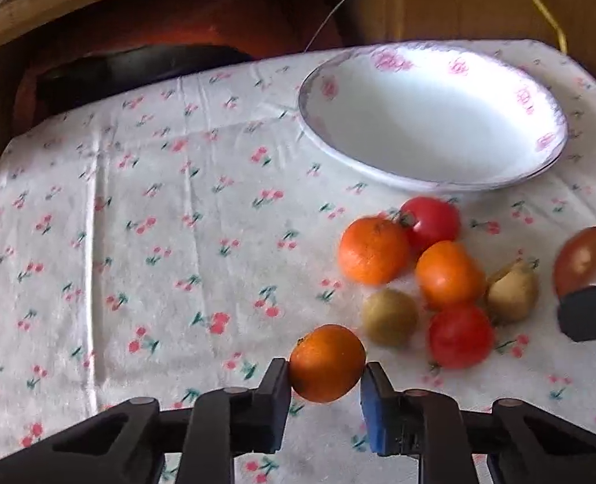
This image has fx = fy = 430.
Prompt: From the spot at pixel (490, 421), how far is the tabletop at (138, 239)?
a) 21.2 cm b) 39.5 cm
Response: a)

Prompt: Is the spot at pixel (490, 421) further back in the scene than the tabletop at (138, 239)?
a) No b) Yes
Response: a)

Prompt: Compare the spot at pixel (230, 244) with the spot at pixel (228, 131): which one is closer to the camera?
a) the spot at pixel (230, 244) b) the spot at pixel (228, 131)
Response: a)

Prompt: As seen in the photo, which lies farther from the camera: the spot at pixel (447, 160) or the spot at pixel (123, 335)?
a) the spot at pixel (123, 335) b) the spot at pixel (447, 160)
Response: b)

Prompt: Find the distance between the spot at pixel (123, 335) and the spot at pixel (426, 300).
a) 14.7 cm b) 24.9 cm
Response: a)

